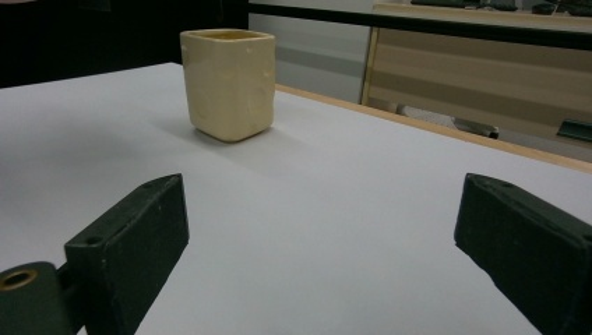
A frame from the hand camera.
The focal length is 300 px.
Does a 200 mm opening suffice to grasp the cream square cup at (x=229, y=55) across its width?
yes

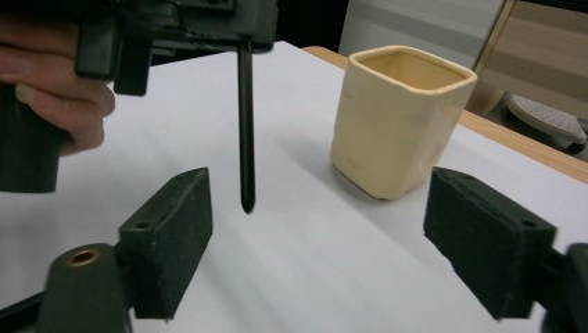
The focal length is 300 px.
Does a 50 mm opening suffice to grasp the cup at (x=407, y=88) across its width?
no

